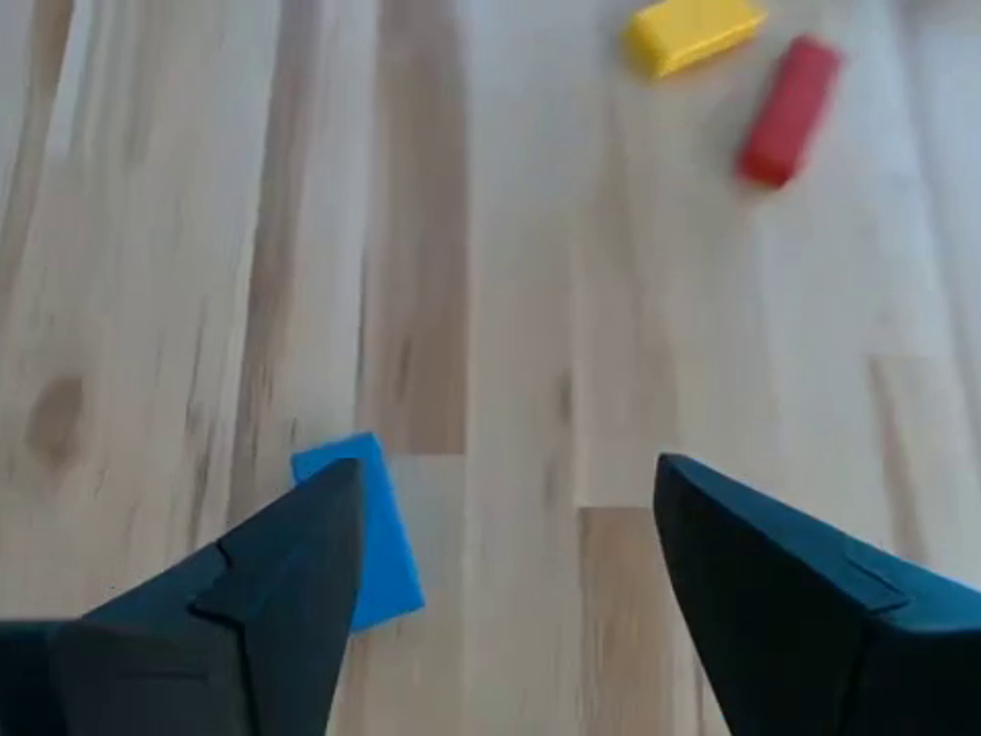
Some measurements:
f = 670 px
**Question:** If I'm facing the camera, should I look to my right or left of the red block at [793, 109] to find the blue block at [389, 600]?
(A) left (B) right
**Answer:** B

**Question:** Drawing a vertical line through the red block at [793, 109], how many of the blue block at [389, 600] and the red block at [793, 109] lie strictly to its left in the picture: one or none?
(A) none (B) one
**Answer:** B

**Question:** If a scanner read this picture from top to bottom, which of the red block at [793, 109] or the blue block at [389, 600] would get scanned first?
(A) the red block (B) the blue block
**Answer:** A

